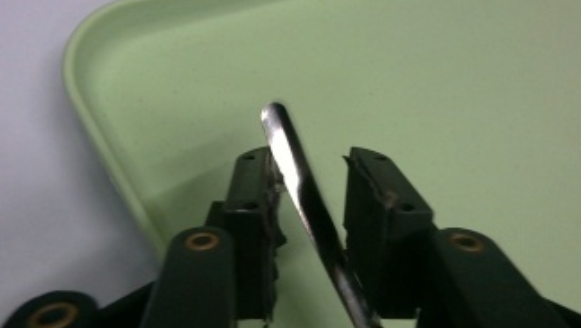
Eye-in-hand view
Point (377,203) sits 0.080 m from the camera.
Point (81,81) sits 0.123 m from the camera.
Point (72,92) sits 0.116 m from the camera.
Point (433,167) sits 0.164 m from the camera.
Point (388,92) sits 0.177 m from the camera.
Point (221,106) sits 0.143 m from the camera.
